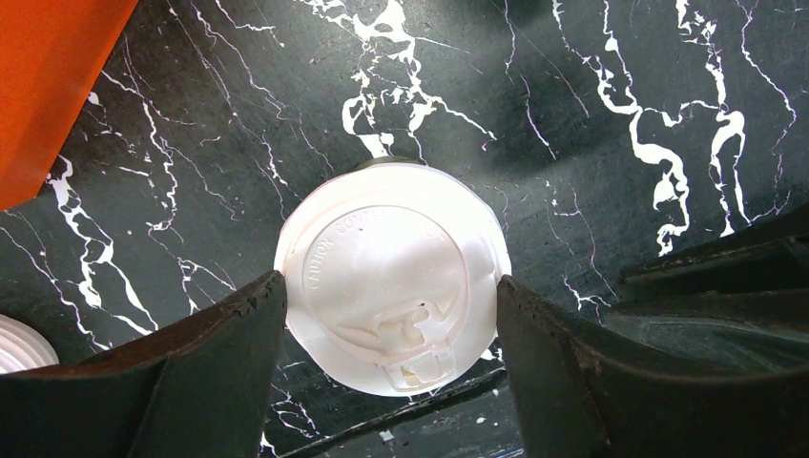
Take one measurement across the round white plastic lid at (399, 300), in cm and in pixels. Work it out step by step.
True size ~ 8.5 cm
Edge pixels: (370, 165), (420, 393)
Size in the image = sqrt((420 - 370)**2 + (393 - 165)**2) = 233 px
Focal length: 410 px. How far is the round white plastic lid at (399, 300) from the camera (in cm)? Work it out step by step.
Distance = focal length * true size / size in the image = 410 * 8.5 / 233 = 15.0 cm
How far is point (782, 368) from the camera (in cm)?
10.1
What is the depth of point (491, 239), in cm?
14.7
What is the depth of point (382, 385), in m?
0.154
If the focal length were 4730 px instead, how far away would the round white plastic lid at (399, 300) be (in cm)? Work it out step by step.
Distance = focal length * true size / size in the image = 4730 * 8.5 / 233 = 172.6 cm
